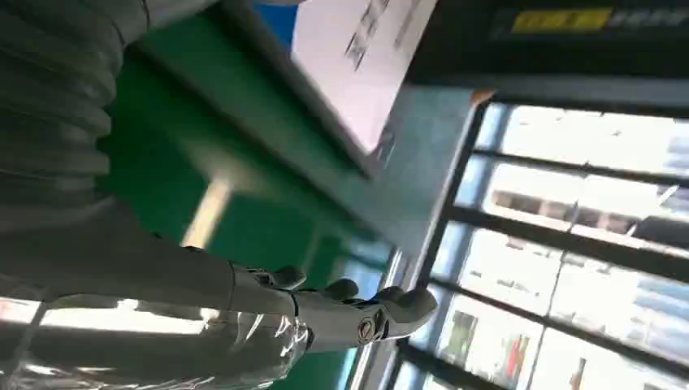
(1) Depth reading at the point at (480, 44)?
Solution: The camera is 0.473 m from the point at (480, 44).
